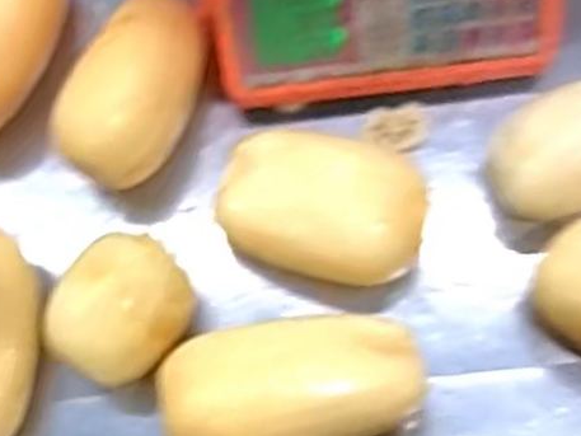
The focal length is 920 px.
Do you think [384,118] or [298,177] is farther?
[384,118]

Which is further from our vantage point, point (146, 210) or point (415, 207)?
point (146, 210)

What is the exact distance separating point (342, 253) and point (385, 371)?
2.86 inches

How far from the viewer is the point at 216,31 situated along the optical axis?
22.18 inches

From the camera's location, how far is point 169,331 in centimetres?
53.2

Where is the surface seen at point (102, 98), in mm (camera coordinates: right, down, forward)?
(-108, -68, 537)

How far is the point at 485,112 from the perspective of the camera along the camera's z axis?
594 millimetres

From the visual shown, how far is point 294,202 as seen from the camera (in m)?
0.535

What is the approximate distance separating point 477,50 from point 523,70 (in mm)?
33

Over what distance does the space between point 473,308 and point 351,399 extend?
108mm

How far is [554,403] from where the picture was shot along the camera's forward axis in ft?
1.755

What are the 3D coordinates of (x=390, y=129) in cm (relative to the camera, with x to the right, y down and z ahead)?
(6.4, -5.7, 59.1)

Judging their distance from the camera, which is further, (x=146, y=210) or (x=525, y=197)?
(x=146, y=210)

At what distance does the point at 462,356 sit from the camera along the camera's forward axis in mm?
557

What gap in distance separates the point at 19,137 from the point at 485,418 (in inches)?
13.77

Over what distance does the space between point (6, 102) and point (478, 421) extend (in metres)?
0.354

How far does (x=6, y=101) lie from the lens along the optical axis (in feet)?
1.949

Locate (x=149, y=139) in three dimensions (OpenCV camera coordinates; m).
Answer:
(-0.084, -0.047, 0.556)

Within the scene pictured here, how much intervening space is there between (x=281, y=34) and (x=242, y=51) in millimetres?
26

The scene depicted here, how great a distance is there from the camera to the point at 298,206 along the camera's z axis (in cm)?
53.5

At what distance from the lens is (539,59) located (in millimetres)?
575
